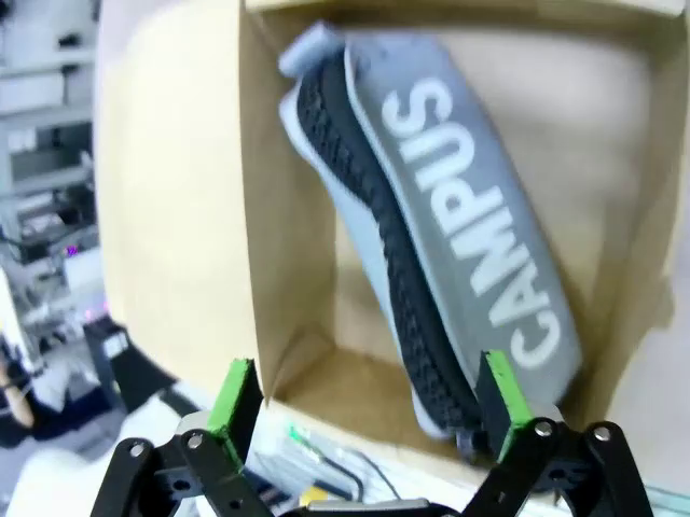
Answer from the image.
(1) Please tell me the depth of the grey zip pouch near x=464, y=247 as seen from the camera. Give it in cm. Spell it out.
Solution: eighteen centimetres
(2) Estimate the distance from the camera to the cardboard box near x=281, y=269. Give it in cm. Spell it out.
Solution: twenty-two centimetres
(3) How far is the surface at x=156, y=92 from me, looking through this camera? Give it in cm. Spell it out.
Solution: nineteen centimetres
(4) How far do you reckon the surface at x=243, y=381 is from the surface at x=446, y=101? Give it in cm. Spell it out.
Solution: fifteen centimetres
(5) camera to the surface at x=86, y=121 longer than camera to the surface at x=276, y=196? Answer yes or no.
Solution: yes
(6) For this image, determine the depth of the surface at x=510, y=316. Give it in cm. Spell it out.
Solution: eighteen centimetres
